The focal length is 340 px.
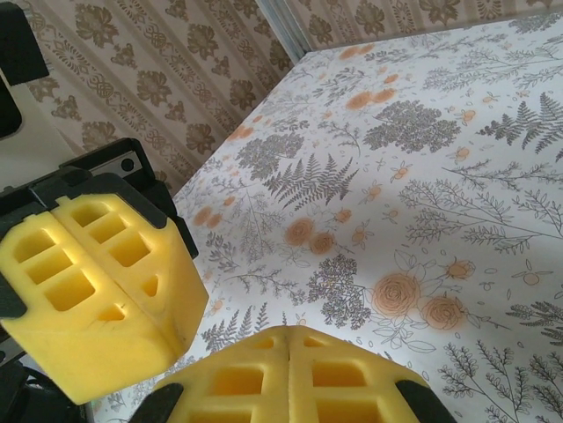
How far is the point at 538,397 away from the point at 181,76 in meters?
0.727

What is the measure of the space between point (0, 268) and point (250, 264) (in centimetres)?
33.2

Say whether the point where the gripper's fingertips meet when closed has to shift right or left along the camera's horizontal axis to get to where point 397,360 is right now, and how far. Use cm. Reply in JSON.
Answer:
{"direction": "right", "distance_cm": 8.4}

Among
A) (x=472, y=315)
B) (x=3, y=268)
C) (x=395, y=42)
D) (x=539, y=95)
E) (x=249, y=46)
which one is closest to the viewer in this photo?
(x=3, y=268)

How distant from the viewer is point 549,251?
0.247 meters

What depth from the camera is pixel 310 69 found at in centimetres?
69.7

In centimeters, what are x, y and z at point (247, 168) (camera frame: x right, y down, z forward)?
(-6.1, -7.1, 58.1)

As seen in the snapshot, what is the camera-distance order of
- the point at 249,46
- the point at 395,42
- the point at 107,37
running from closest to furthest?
the point at 395,42, the point at 107,37, the point at 249,46

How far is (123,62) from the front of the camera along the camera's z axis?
2.083ft

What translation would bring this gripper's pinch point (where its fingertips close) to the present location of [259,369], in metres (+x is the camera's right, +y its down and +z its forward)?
(-0.006, -0.003, -0.022)

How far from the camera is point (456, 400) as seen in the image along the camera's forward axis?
0.730ft

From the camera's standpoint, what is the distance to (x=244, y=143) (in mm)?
651

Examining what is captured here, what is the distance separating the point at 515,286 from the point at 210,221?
0.408m

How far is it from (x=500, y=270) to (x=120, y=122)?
0.660 meters

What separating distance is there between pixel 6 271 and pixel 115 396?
39.5cm

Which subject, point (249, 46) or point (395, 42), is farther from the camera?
point (249, 46)

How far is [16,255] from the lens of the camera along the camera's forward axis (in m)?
0.098

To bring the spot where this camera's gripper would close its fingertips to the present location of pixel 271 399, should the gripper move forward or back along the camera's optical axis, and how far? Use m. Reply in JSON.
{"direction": "back", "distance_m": 0.035}

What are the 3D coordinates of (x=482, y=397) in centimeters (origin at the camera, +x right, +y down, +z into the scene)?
(12.6, 11.9, 21.6)

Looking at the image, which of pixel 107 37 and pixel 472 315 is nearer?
pixel 472 315

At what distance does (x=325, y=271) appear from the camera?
350 millimetres

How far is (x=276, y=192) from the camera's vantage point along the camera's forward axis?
0.489m

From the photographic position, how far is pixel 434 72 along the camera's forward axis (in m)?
0.459

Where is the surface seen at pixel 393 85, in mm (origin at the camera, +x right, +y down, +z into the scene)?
(158, -180, 493)

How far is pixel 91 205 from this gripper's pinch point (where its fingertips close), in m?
0.079

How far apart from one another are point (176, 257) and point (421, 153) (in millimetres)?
342

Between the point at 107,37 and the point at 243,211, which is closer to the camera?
the point at 243,211
